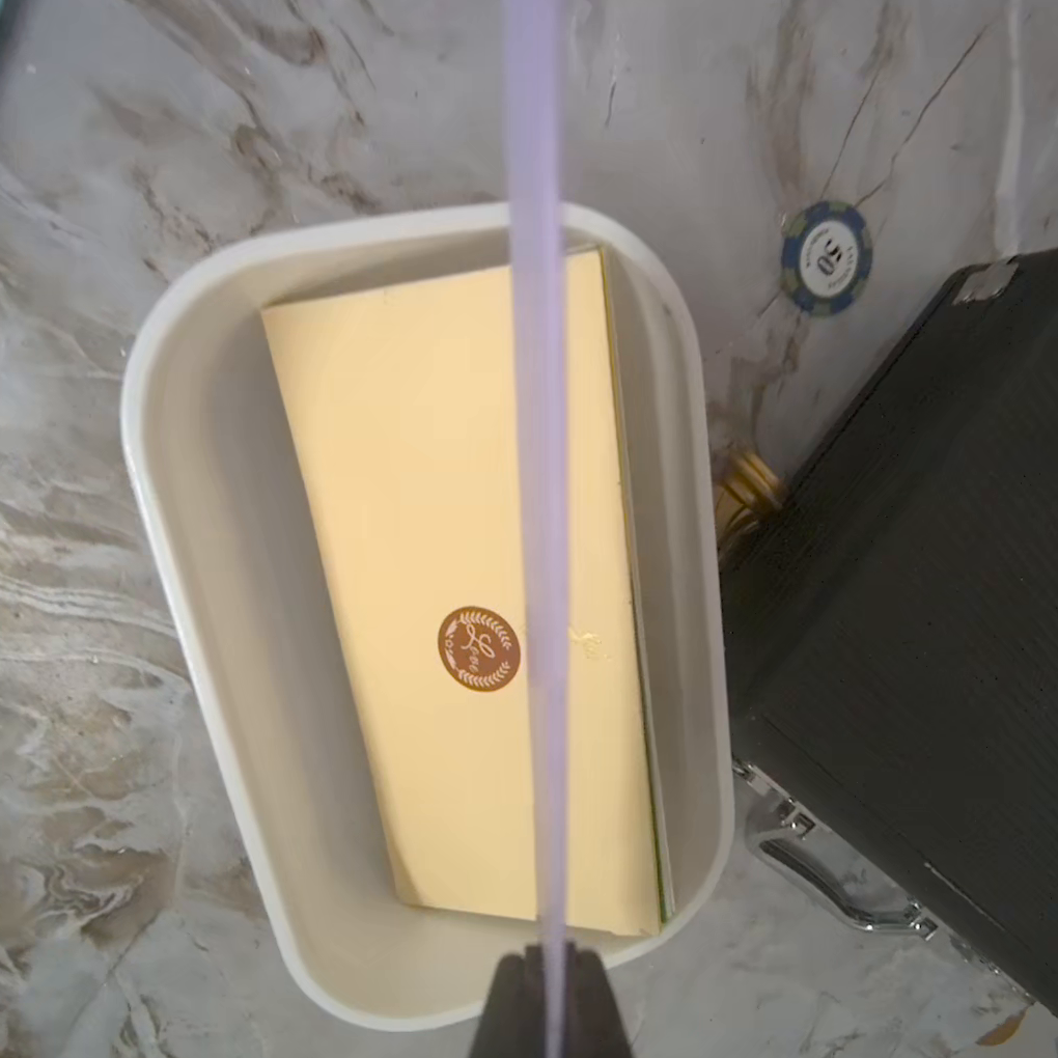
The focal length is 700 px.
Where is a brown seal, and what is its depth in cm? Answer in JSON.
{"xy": [473, 641], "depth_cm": 23.8}
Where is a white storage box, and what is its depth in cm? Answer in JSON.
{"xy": [396, 966], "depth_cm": 26.4}
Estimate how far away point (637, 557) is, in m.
0.23
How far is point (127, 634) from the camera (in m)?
0.25
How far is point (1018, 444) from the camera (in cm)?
25.2
